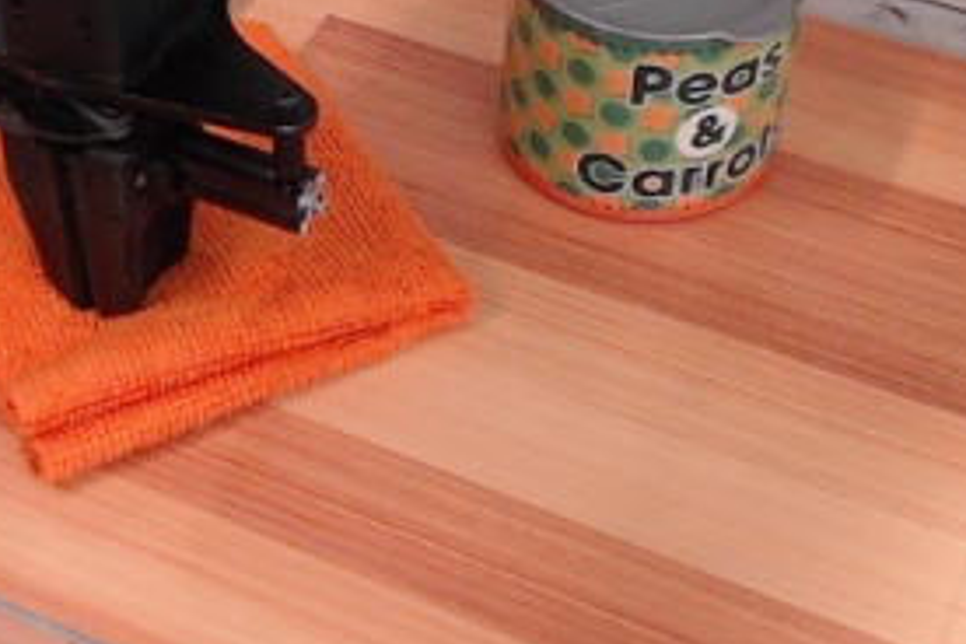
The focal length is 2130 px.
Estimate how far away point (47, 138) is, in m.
0.441
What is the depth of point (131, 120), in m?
0.432
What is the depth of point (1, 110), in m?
0.442
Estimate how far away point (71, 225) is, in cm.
46.1
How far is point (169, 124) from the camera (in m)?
0.430
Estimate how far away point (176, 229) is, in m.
0.467
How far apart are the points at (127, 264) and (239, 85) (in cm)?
5.2
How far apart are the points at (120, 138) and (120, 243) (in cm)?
2.5
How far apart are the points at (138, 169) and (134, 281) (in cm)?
3.4
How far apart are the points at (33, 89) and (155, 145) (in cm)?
3.1
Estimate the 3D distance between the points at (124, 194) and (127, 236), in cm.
1.2
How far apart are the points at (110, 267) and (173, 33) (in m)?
0.055
